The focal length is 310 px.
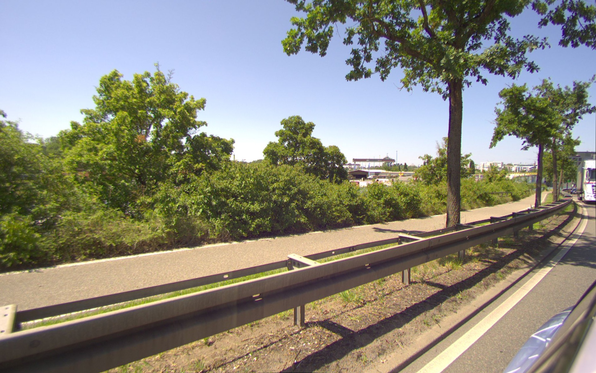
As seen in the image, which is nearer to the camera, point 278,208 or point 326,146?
point 278,208

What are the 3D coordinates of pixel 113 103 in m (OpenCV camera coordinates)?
(-4.35, -1.84, 7.44)

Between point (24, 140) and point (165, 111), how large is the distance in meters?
2.84

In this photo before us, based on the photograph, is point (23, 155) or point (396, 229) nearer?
point (23, 155)

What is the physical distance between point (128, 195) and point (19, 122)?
244cm

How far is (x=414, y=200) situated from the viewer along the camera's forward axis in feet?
38.2

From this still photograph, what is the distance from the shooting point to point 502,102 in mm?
16798

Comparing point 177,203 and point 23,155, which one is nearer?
point 23,155

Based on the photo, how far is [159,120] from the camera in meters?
8.54

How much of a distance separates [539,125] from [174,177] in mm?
15910

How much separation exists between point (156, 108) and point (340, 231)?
18.6ft

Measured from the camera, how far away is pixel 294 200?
9.13 meters

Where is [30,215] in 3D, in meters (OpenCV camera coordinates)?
(-4.45, 0.53, 5.20)

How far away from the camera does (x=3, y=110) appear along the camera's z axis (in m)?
6.69

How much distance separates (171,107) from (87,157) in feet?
7.41

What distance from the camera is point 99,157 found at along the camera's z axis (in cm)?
698

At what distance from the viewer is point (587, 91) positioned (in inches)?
867

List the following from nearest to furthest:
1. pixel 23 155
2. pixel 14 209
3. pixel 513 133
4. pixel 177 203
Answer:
pixel 14 209
pixel 23 155
pixel 177 203
pixel 513 133

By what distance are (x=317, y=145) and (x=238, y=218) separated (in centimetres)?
947

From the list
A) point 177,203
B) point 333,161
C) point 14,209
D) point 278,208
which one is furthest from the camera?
point 333,161

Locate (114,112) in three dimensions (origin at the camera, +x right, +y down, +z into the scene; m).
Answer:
(-4.88, -1.85, 8.37)

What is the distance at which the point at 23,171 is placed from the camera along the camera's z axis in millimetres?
5419

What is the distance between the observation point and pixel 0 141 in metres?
5.03
